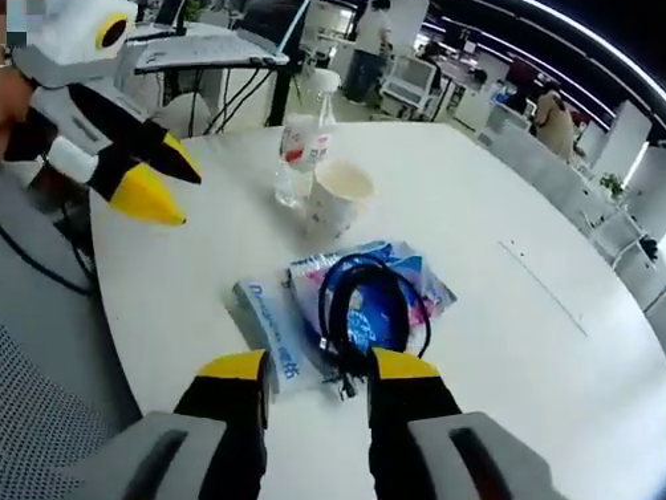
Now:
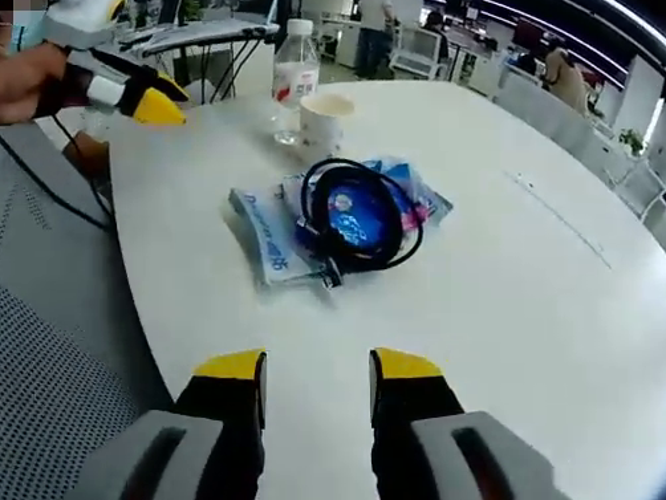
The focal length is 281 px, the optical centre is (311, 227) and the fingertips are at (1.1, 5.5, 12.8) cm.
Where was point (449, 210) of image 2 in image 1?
[452, 302]
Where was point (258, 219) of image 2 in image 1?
[267, 320]
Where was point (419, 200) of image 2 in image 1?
[427, 295]
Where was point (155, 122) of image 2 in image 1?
[142, 218]
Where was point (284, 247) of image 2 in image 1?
[294, 349]
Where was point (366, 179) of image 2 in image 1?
[382, 280]
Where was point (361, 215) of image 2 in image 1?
[371, 312]
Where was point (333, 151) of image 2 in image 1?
[343, 233]
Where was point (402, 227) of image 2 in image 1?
[409, 323]
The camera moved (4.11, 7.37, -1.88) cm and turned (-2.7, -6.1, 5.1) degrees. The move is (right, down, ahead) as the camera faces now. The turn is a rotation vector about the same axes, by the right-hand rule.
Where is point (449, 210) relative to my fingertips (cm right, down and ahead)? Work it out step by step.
Match in image 1: (452, 302)
Lens distortion: too large to triangulate
Depth by eye ≈ 28.0 cm
Right of the camera ≈ 15.0 cm
Down from the camera ≈ -1.8 cm
From the fingertips = (right, down, depth) − fingertips = (15.0, -1.8, 28.0) − (1.1, 5.5, 12.8) = (13.9, -7.3, 15.2) cm
Between the fingers? no
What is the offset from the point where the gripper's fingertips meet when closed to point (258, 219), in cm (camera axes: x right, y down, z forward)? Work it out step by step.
Match in image 1: (267, 320)
Lens distortion: small
With the camera's turn undone = (267, 320) rotated by (2.7, 6.1, -5.1) degrees = (305, 307)
Parallax in y = 307 − 219 = 88 px
Pixels from centre = 307 − 227 = 80 px
Depth = (focal length × move down − pixels from centre × move ahead) / parallax = (281 × 7.37 − 80 × (-1.88)) / 88 = (2070.97 − (-150.4)) / 88 = 2221.37 / 88 = 25.2 cm
Right of the camera = (x − centre x) × depth / focal length = (258 − 311) × 25.2 / 281 = -4.8 cm
Down from the camera = (y − centre y) × depth / focal length = (219 − 227) × 25.2 / 281 = -0.7 cm
From the fingertips = (right, down, depth) − fingertips = (-4.8, -0.7, 25.2) − (1.1, 5.5, 12.8) = (-5.9, -6.2, 12.4) cm
Between the fingers? no
